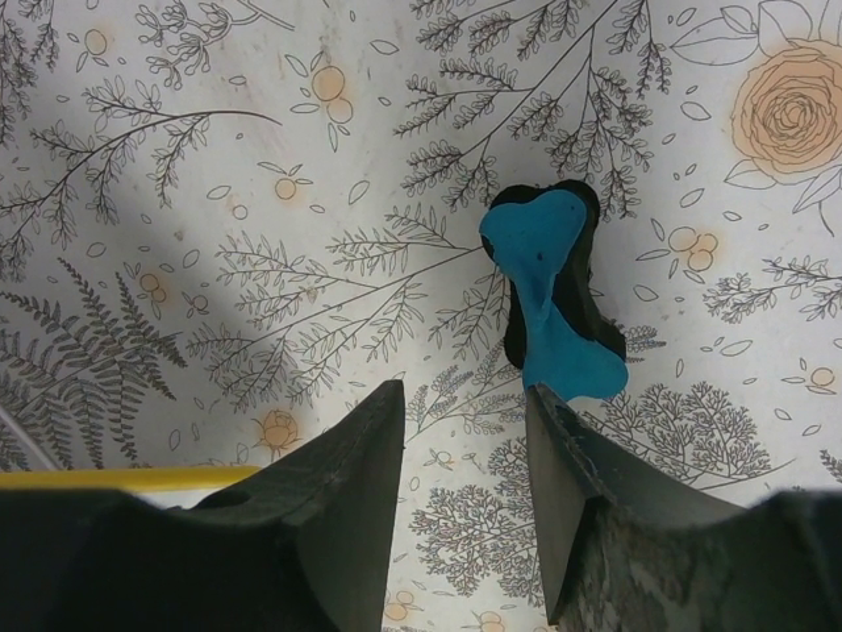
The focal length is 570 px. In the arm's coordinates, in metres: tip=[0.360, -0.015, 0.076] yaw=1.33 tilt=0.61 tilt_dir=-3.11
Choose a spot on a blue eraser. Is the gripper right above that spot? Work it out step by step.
Blue eraser: pixel (542, 282)
Where the gripper would land: (500, 312)
Error right in the image: about 0.016 m
Error up in the image: about 0.018 m
Image right, in the arm's axes = (cos(yaw), sin(yaw)) = (cos(1.33), sin(1.33)) = (0.238, 0.971)
Image up, in the arm's axes = (-sin(yaw), cos(yaw)) = (-0.971, 0.238)
Move = error right * image right + error up * image up = 0.016 * (0.238, 0.971) + 0.018 * (-0.971, 0.238) = (-0.014, 0.020) m
New position = tip + move = (0.360, -0.015) + (-0.014, 0.020) = (0.346, 0.005) m
Distance to move = sqrt((-0.014)^2 + 0.020^2) = 0.024 m
Lined up (within 0.02 m)? 0.024 >= 0.02, so no
